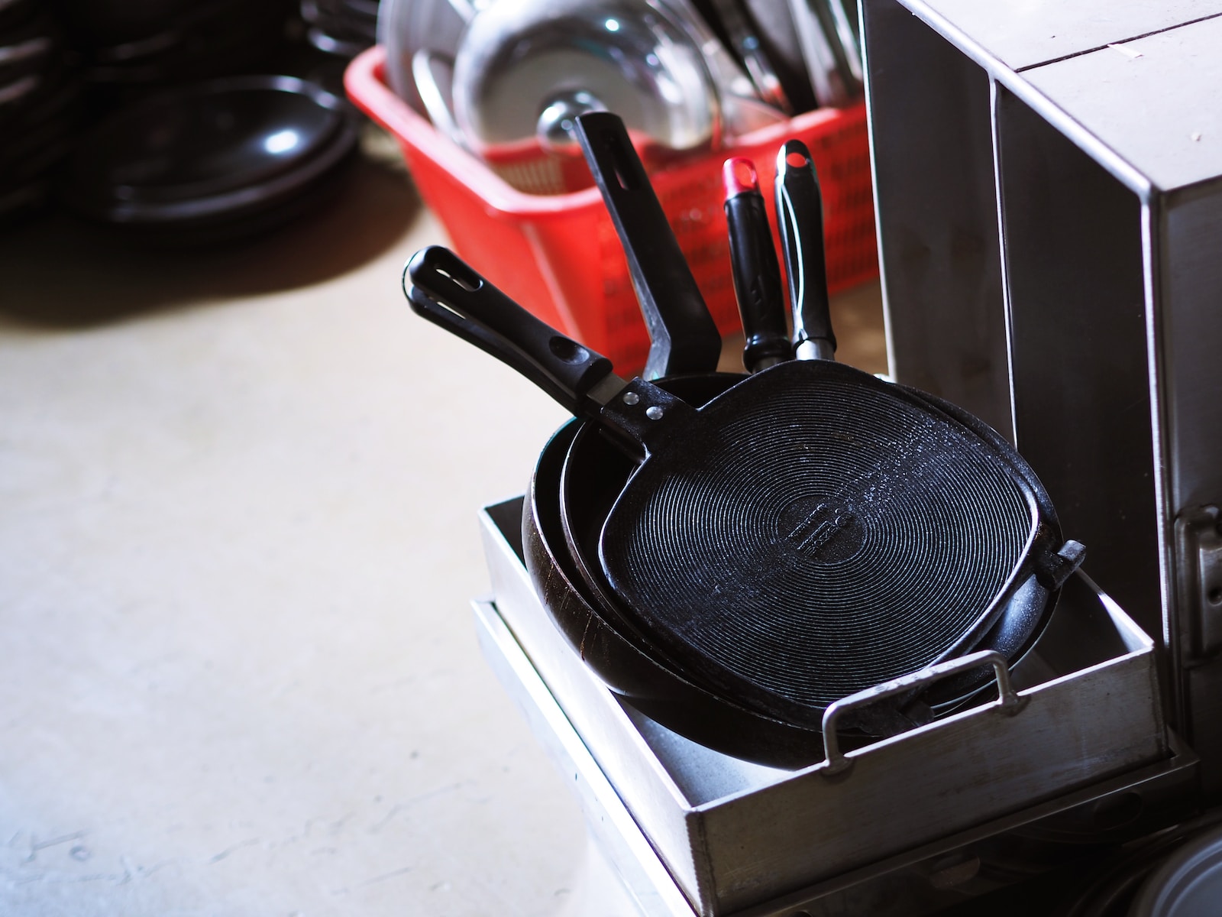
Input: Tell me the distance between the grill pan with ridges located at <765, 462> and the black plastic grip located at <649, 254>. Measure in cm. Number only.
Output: 15.7
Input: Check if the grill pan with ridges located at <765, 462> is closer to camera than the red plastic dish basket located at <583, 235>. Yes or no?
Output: yes
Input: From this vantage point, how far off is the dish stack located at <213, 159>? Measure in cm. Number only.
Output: 203.6
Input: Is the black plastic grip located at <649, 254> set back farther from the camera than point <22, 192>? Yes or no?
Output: no
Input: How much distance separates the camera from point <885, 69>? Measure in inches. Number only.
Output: 44.0
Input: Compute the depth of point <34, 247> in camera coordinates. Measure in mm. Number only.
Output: 2136
